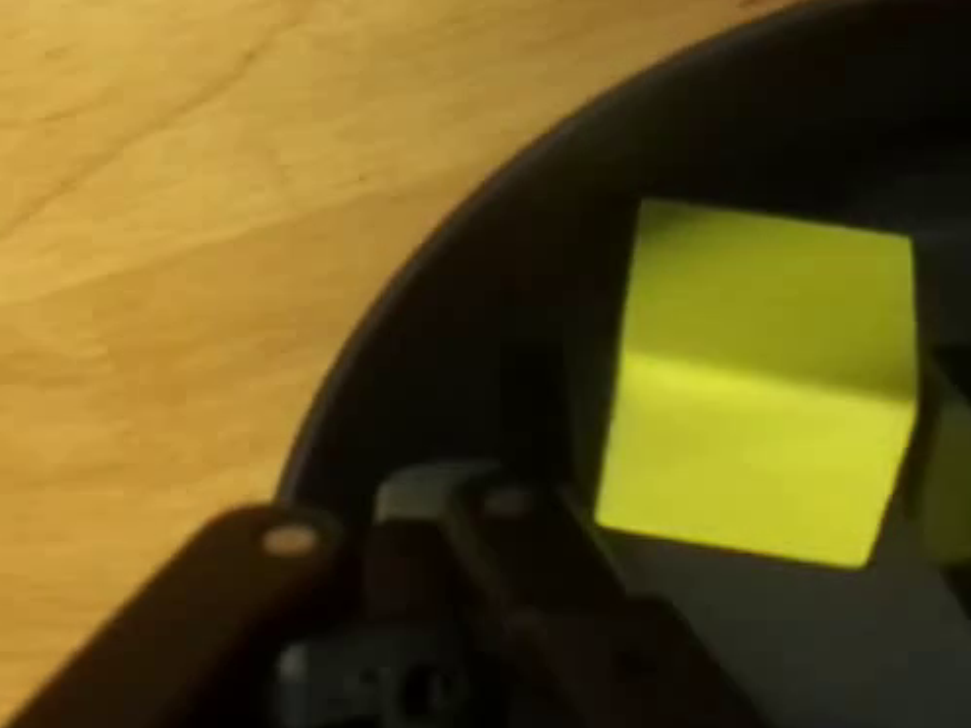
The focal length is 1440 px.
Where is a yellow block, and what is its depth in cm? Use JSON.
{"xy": [769, 344], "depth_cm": 15.8}
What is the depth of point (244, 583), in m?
0.112
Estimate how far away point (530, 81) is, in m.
0.209
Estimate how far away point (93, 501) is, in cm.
24.4
